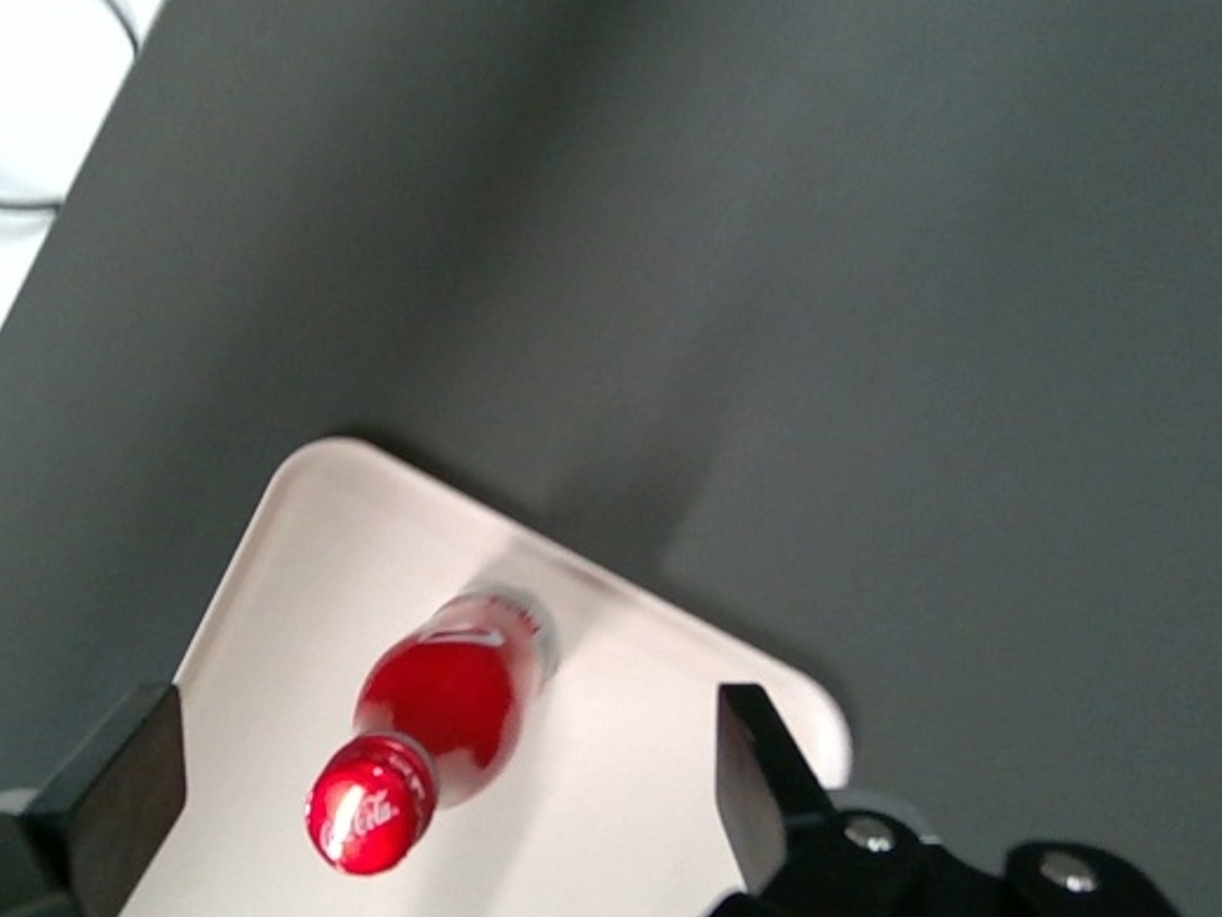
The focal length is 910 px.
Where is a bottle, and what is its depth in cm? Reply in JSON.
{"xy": [442, 704], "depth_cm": 25.3}
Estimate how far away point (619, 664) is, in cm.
37.9
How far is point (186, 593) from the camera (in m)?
0.409
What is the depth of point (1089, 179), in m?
0.364
